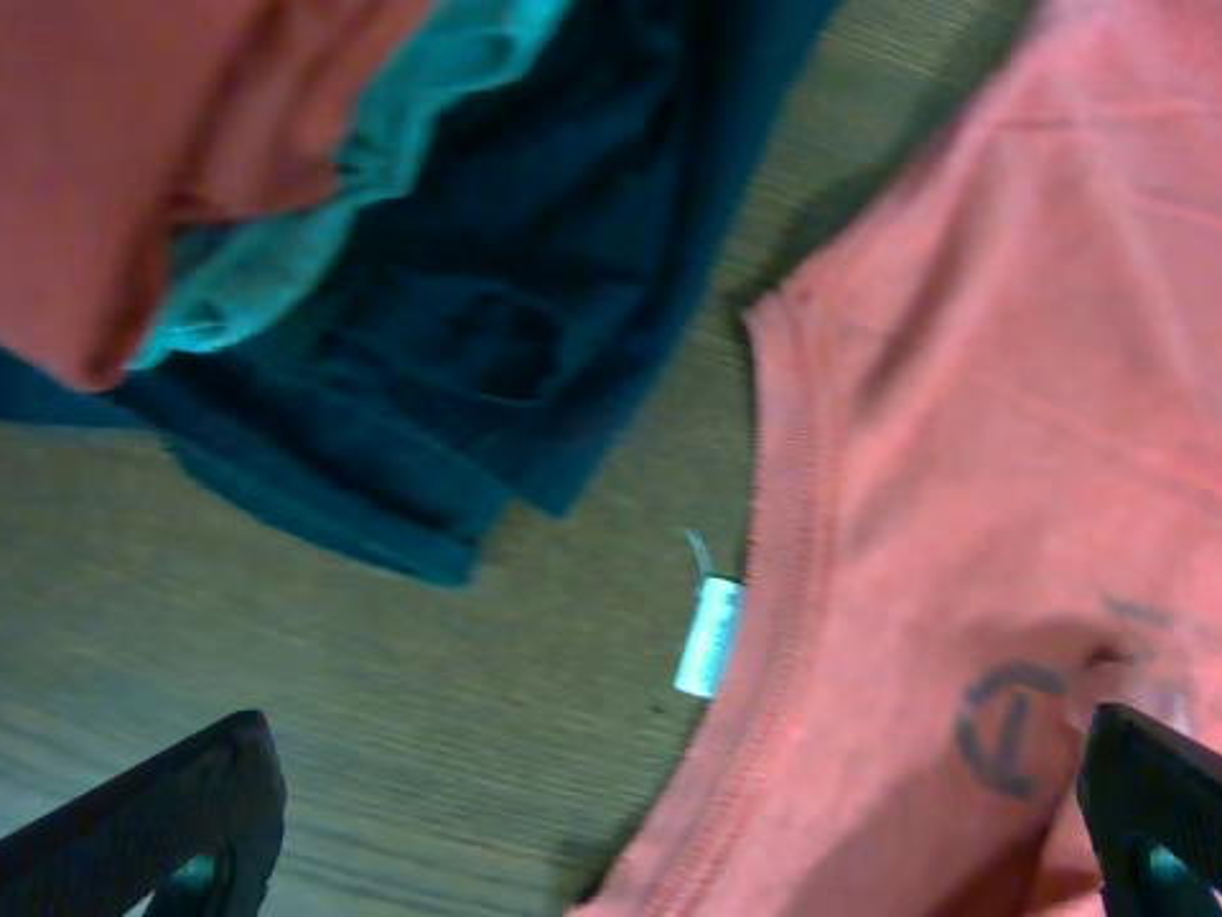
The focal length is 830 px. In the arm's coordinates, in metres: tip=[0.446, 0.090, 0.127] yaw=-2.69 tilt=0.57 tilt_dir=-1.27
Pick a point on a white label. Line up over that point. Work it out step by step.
White label: at (711, 640)
Where the gripper would land: (638, 634)
Offset right in the picture ≈ 0.021 m
Offset up in the picture ≈ -0.001 m
Picture right, in the arm's axes = (cos(yaw), sin(yaw)) = (cos(-2.69), sin(-2.69)) = (-0.900, -0.436)
Picture up, in the arm's axes = (-sin(yaw), cos(yaw)) = (0.436, -0.900)
Move = offset right × picture right + offset up × picture up = 0.021 × (-0.900, -0.436) + (-0.001) × (0.436, -0.900) = (-0.019, -0.008) m
Goal = tip + move = (0.446, 0.090) + (-0.019, -0.008) = (0.427, 0.082) m
Length of the move = √((-0.019)² + (-0.008)²) = 0.021 m
Lined up already (within 0.02 m)? 0.021 ≥ 0.02, so no
